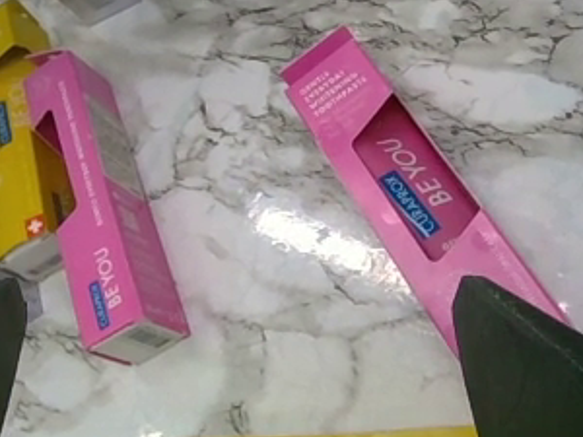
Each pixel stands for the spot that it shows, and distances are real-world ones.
Give me the direct distance from point column 554, row 210 to point column 2, row 140.
Answer:
A string stretched from point column 554, row 210 to point column 2, row 140 would measure 272 mm.
Point column 401, row 4 vs point column 479, row 385: is the first one nearer the camera? Reply YES or NO.
Answer:
NO
How far are point column 479, row 385 and point column 436, row 379 from each other?
Answer:
The straight-line distance between point column 479, row 385 and point column 436, row 379 is 161 mm.
What distance is point column 436, row 379 from the camera at?
Answer:
Measured from the camera, point column 436, row 379 is 291 mm away.
Checking: how far is point column 2, row 140 from my camera right now?
Answer:
In this image, the depth of point column 2, row 140 is roughly 392 mm.
